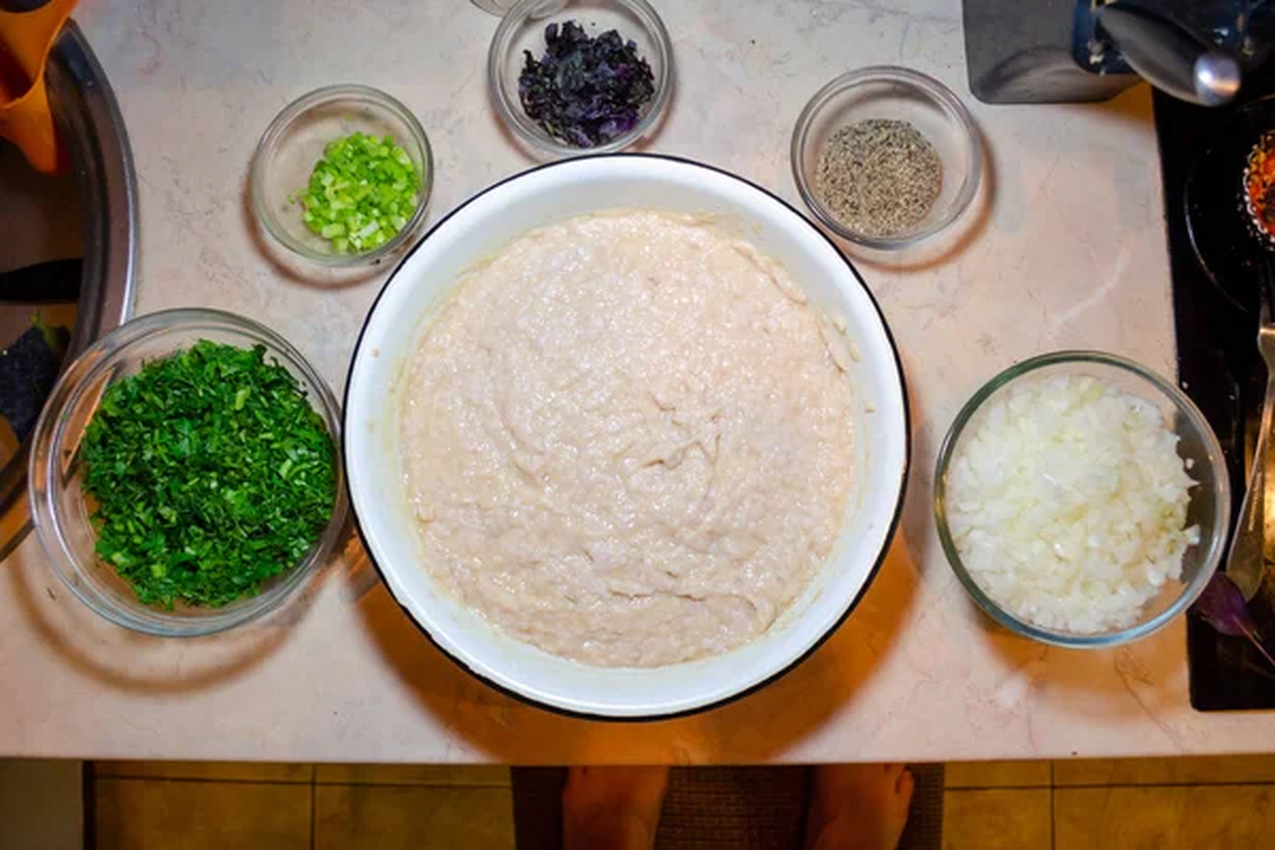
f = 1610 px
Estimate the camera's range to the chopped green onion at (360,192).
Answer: 37.0 inches
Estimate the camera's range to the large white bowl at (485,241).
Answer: 33.8 inches
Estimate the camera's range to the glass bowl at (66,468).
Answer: 35.8 inches
